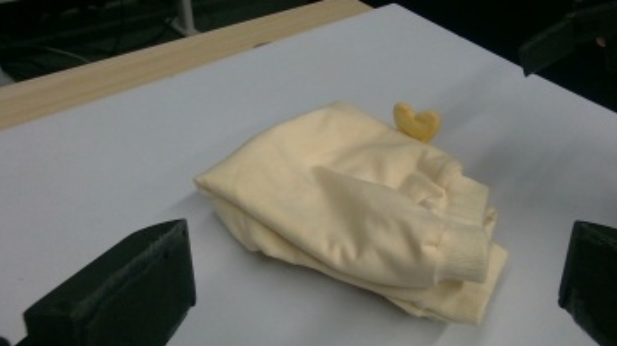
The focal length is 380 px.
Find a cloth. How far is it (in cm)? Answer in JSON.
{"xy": [338, 196], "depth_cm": 25.9}
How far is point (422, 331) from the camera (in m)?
0.251
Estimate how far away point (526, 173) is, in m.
0.377
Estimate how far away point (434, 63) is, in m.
0.499
